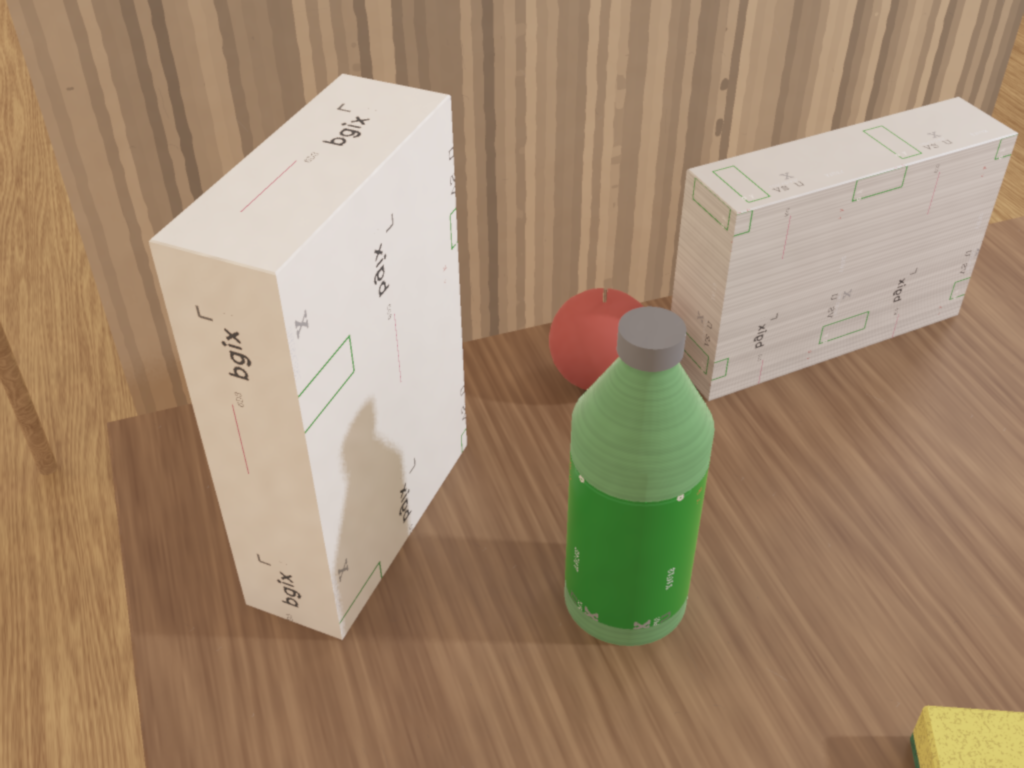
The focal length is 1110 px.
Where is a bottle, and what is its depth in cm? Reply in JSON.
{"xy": [636, 486], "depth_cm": 51.3}
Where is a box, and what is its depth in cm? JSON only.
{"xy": [325, 342], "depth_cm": 49.1}
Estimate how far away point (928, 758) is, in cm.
52.2
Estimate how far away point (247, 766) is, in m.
0.545
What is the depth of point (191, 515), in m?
0.666
